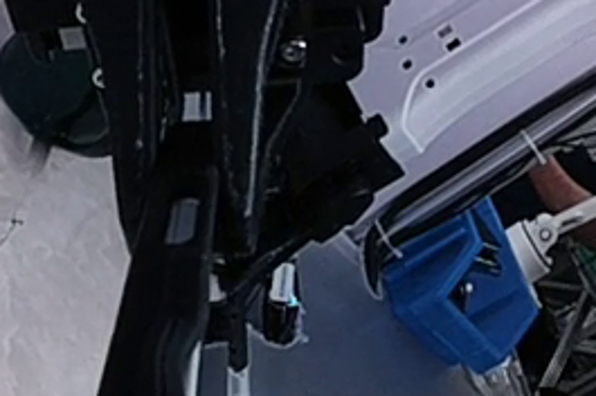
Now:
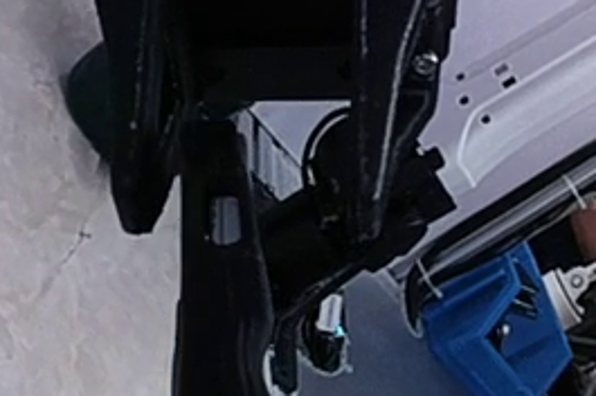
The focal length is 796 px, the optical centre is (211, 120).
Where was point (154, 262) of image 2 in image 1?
[92, 243]
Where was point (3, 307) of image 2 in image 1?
out of view
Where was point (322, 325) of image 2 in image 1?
[275, 295]
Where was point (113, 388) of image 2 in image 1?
[49, 379]
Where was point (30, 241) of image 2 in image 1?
out of view
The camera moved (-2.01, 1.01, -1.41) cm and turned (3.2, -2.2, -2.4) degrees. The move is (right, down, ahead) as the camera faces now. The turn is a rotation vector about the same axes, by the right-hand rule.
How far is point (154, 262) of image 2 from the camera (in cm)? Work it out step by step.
Match in image 1: (92, 243)
Lens distortion: small
With the camera's turn undone = (92, 243) rotated by (-3.2, 2.2, 2.4) degrees = (116, 284)
Disparity in x = 116 - 154 = -38 px
Pixels from centre = 116 - 211 = -95 px
Depth = (focal length × move right - pixels from centre × move ahead) / disparity = (796 × (-2.01) - (-95) × (-1.41)) / (-38) = (-1599.96 - 133.95) / (-38) = -1733.91 / (-38) = 45.6 cm
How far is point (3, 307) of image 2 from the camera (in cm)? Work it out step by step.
Match in image 1: out of view, so can't triangulate
Depth by eye ≈ 32.8 cm
